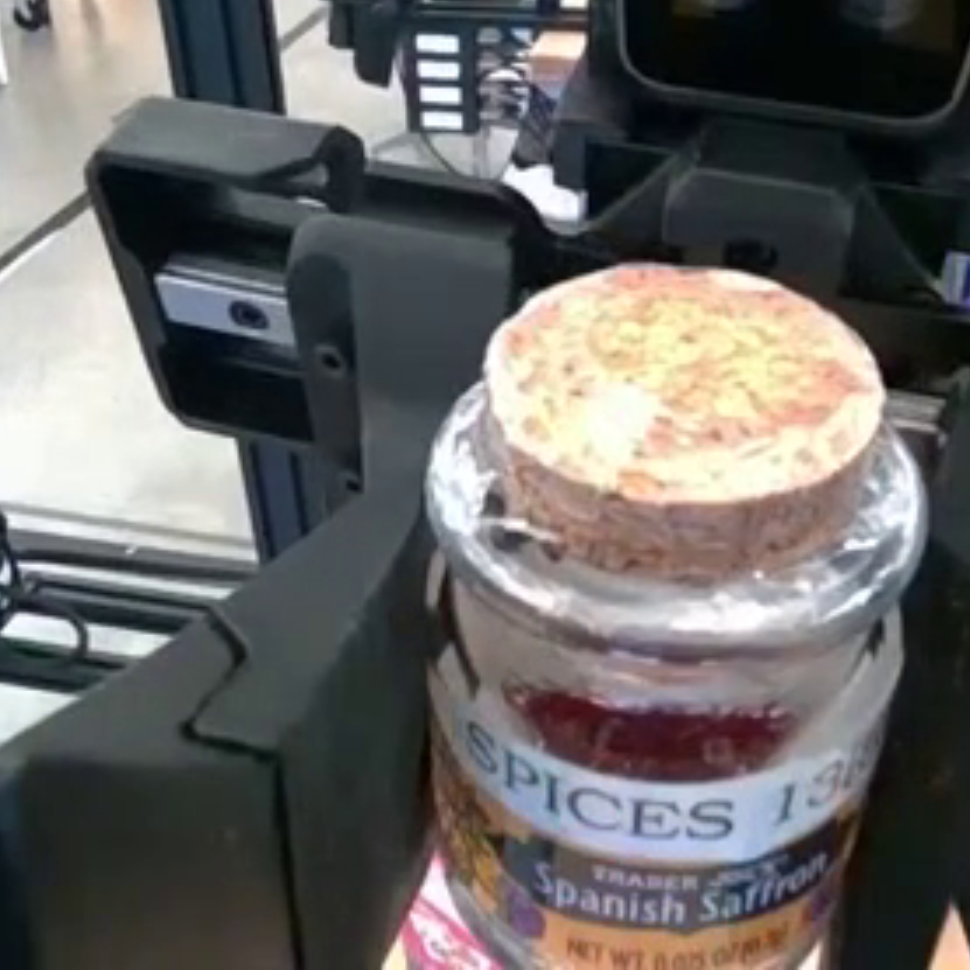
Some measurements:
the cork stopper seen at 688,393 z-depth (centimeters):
8
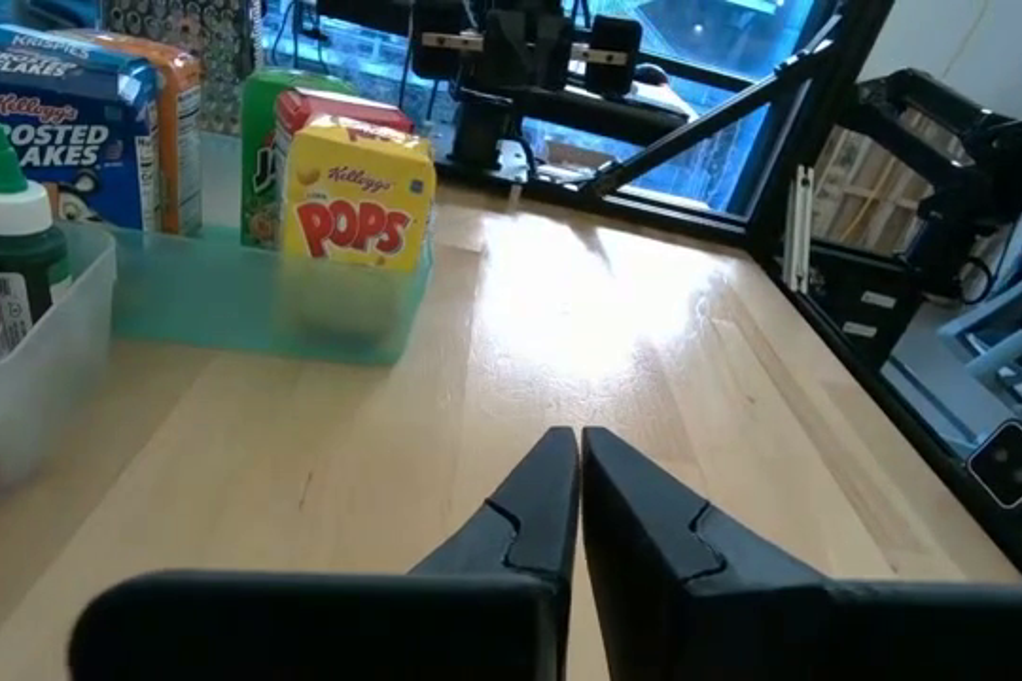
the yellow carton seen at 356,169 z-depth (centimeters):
32
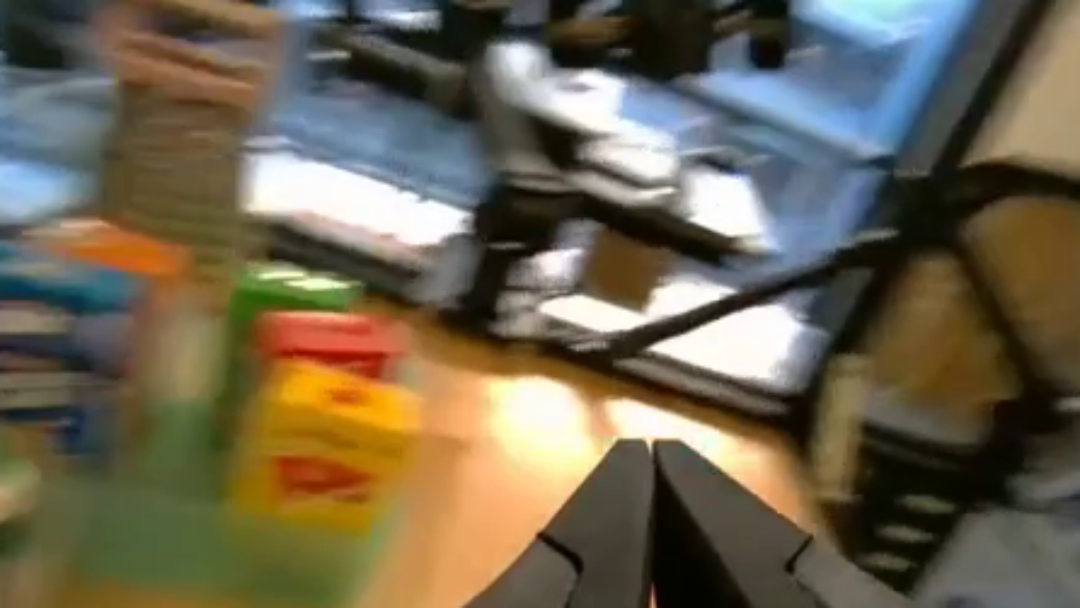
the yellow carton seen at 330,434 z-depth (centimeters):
40
